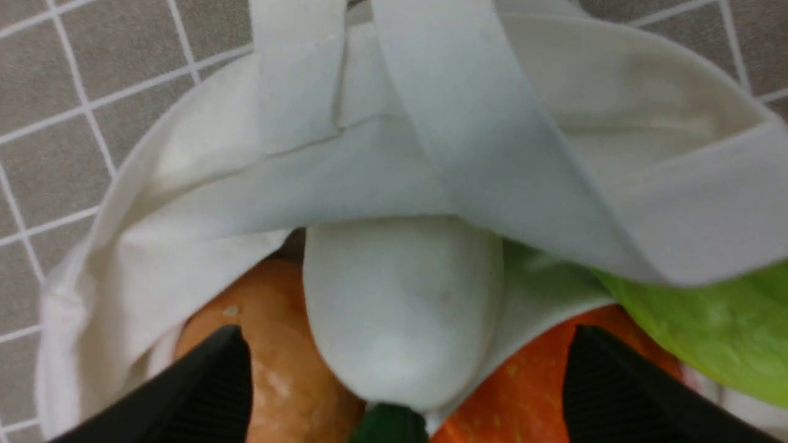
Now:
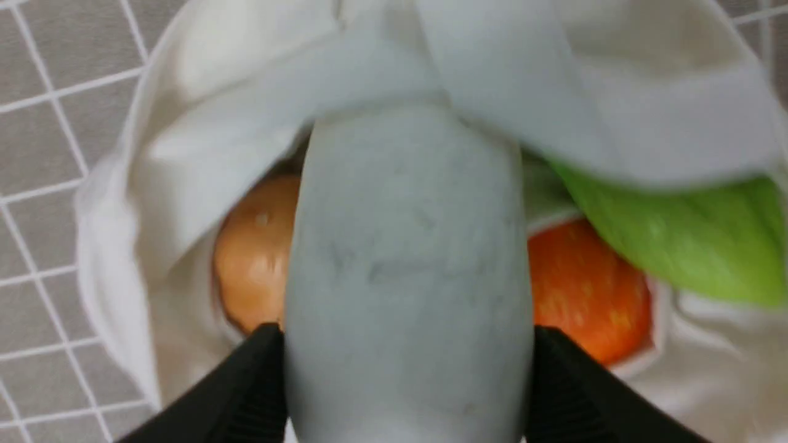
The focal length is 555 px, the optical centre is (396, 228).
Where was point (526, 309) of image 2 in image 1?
moved
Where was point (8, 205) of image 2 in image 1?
out of view
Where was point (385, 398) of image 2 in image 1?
out of view
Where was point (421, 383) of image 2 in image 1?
out of view
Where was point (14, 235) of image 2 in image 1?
out of view
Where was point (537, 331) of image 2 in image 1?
on the gripper
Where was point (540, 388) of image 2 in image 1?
on the gripper
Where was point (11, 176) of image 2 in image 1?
out of view
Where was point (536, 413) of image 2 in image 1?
on the gripper
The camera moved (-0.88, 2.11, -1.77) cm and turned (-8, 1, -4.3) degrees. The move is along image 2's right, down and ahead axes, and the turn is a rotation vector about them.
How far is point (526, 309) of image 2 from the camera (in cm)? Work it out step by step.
In image 1: it moved, so can't triangulate
Depth by eye ≈ 10.4 cm
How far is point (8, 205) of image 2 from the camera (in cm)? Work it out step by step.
In image 1: out of view, so can't triangulate
Depth by eye ≈ 25.7 cm
